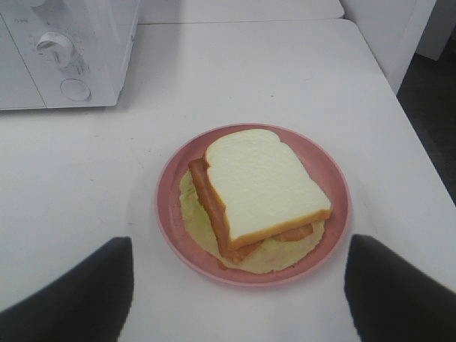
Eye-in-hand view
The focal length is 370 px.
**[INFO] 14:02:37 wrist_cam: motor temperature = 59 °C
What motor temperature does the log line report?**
59 °C

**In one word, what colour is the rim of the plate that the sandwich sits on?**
Pink

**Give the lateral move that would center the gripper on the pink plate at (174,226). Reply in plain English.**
6.3 cm left.

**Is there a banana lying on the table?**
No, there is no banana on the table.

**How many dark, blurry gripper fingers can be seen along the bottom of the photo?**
Two fingers

